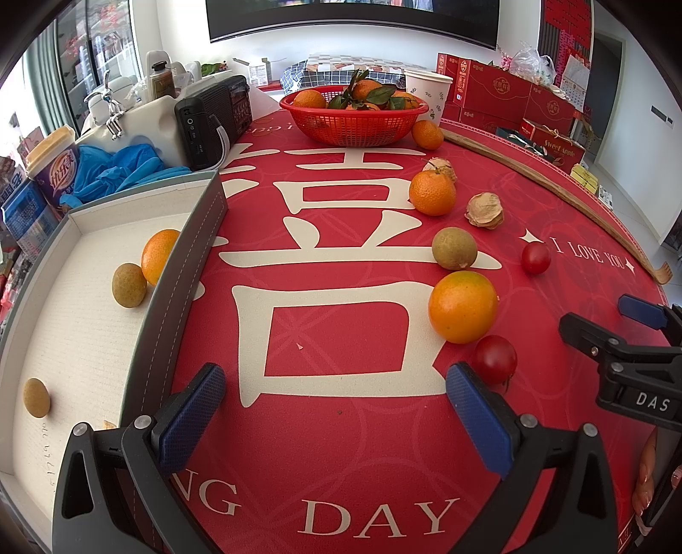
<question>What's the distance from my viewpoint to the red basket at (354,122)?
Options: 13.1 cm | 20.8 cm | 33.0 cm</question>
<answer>20.8 cm</answer>
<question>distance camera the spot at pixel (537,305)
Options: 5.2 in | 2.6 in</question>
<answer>5.2 in</answer>
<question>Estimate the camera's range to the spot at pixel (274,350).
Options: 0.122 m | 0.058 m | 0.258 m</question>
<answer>0.122 m</answer>
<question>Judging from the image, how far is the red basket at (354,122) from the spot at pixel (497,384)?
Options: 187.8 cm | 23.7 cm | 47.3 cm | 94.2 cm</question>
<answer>23.7 cm</answer>
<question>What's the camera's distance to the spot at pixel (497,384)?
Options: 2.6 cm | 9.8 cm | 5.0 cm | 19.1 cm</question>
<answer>9.8 cm</answer>
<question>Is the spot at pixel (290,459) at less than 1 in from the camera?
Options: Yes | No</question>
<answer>No</answer>
